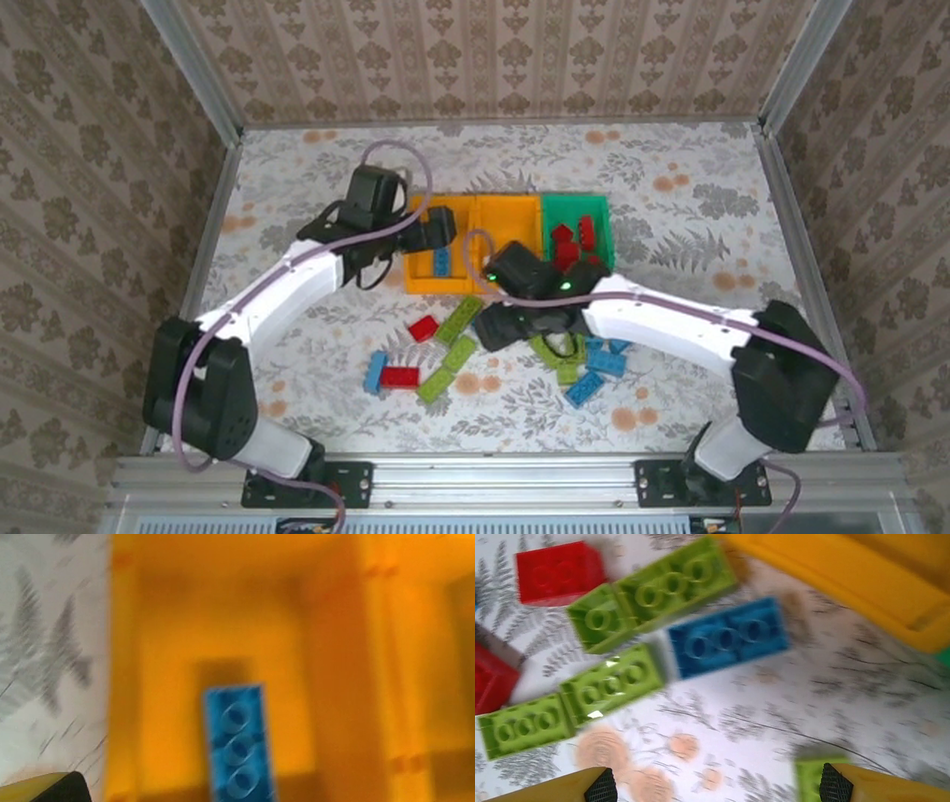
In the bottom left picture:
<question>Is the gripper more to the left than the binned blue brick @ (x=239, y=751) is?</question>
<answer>no</answer>
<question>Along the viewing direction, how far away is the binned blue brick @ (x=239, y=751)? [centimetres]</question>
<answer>21.4</answer>
